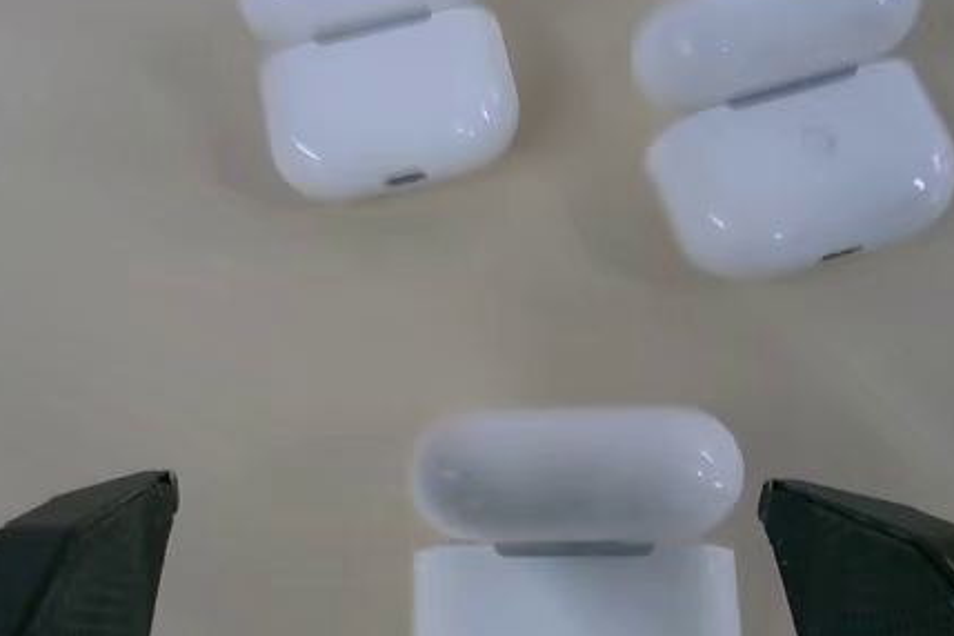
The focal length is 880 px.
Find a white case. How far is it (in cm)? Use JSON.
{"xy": [826, 154], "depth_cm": 15.0}
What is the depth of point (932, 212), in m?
0.16
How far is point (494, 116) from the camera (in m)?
0.17
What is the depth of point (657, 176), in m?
0.16
